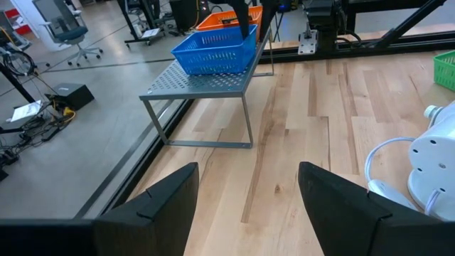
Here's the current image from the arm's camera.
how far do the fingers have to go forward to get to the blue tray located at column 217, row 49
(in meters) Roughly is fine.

0.35 meters forward.

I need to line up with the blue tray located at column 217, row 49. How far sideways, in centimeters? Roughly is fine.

Maybe 3 centimeters to the left.

